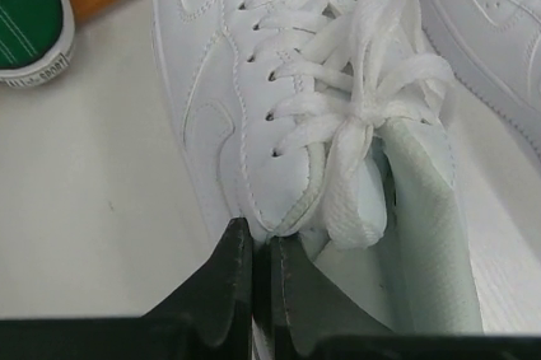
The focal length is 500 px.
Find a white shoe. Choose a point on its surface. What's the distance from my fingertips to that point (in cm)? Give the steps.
Where the fingertips would meet: pixel (263, 232), depth ~ 14.9 cm
White shoe: pixel (269, 5), depth ~ 15.7 cm
Ahead = object depth - fingertip depth = 15.7 - 14.9 = 0.8 cm
Right of the fingertips ~ 0.2 cm
Down from the fingertips ~ -7.1 cm
Total distance = sqrt(ahead**2 + right**2 + down**2) = sqrt(0.8**2 + 0.2**2 + (-7.1)**2) = 7.1 cm
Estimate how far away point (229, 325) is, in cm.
7.3
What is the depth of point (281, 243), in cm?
12.0
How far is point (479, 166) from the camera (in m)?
0.322
